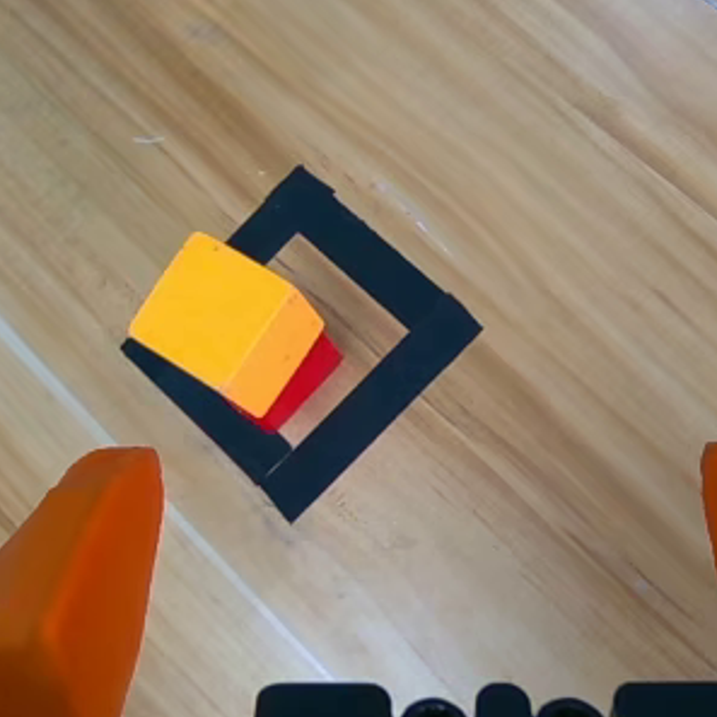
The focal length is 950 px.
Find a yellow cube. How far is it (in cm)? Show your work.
Pixel: (220, 315)
Edge pixels: (160, 277), (296, 365)
Size in the image = √((296 - 160)² + (365 - 277)²) = 162 px
Physical size ≈ 5.1 cm
Distance from the camera = focal length · physical size / size in the image = 950 · 5.1 / 162 = 29.9 cm
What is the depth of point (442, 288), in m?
0.360
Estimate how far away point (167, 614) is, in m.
0.353
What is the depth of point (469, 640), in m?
0.333
